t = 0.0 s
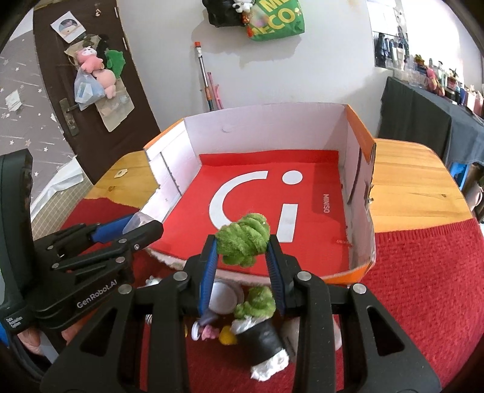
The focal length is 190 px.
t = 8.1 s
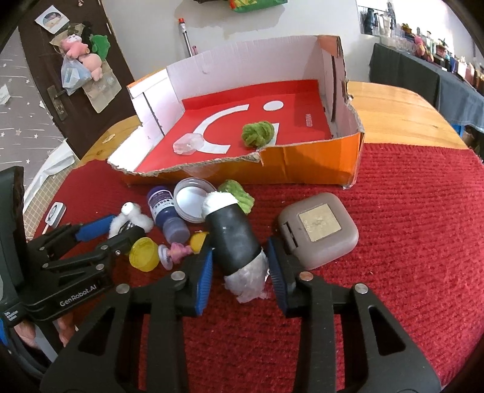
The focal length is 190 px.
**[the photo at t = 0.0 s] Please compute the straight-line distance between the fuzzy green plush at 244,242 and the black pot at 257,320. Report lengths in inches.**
3.1

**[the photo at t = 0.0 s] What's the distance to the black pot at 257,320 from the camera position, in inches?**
5.0

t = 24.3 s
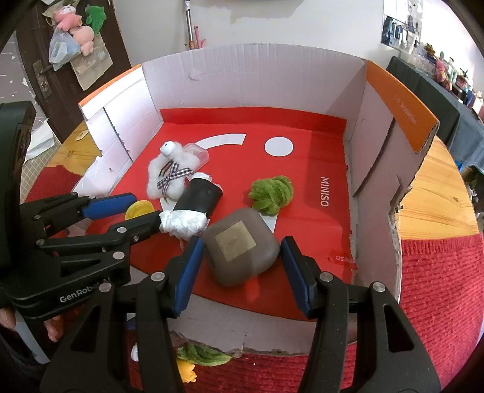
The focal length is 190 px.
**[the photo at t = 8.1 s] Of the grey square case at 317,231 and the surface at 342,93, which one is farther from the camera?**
surface at 342,93

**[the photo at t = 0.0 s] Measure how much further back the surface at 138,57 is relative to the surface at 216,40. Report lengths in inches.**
5.9

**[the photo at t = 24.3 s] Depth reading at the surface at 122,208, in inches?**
6.1

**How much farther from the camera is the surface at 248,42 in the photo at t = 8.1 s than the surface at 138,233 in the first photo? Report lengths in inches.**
3.5

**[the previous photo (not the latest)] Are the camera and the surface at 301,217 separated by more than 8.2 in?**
no

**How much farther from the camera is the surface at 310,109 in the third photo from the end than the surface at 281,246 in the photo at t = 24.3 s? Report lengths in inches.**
4.9

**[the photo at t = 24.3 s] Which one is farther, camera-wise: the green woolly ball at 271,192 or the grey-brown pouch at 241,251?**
green woolly ball

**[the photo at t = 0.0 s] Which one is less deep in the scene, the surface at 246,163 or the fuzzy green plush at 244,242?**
fuzzy green plush at 244,242

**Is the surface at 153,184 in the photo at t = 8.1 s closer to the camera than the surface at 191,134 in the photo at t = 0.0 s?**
yes

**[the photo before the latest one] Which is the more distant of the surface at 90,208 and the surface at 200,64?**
surface at 200,64

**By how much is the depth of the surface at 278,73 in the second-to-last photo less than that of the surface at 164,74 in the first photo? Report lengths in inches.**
35.0

